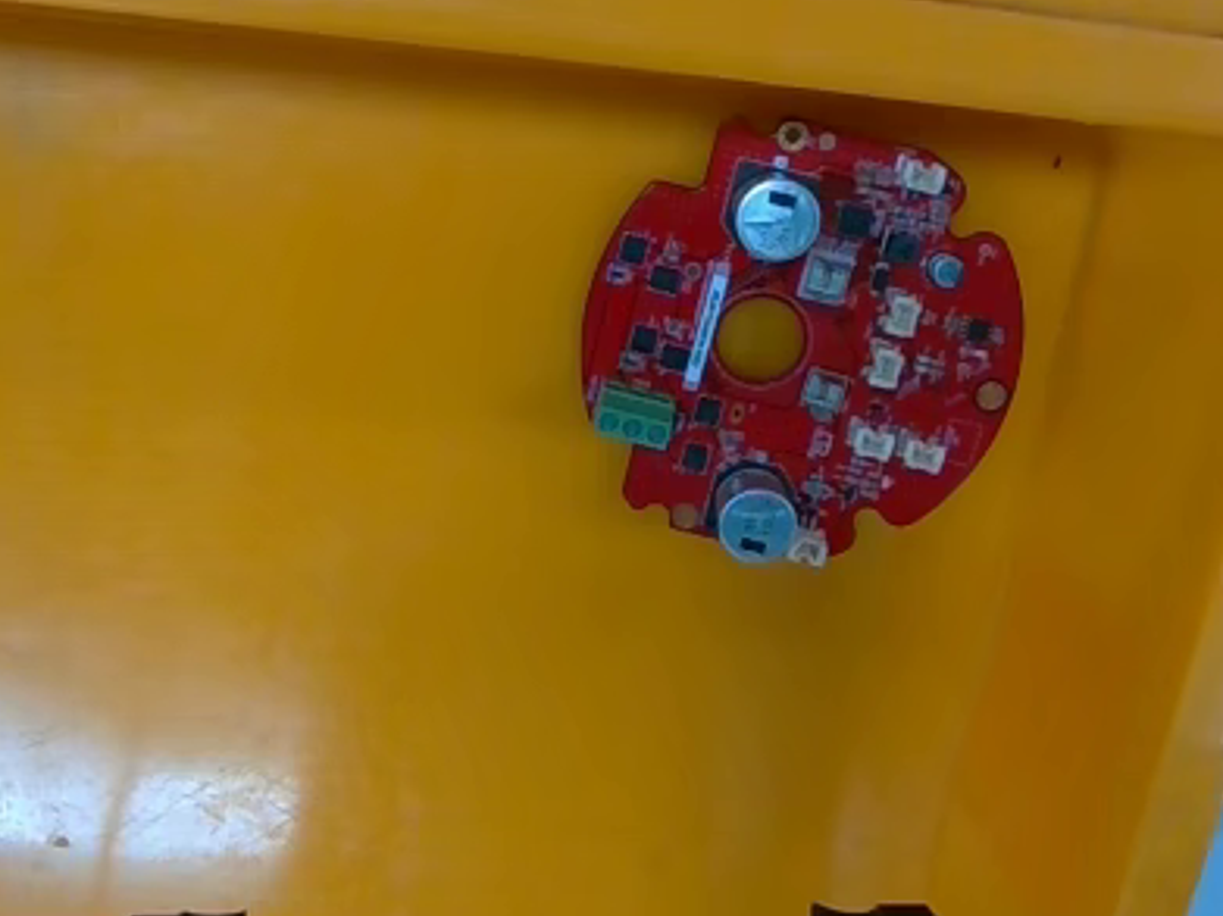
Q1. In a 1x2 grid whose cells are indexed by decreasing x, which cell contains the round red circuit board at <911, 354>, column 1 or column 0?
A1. Column 0

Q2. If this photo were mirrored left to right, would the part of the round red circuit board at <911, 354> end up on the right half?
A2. No

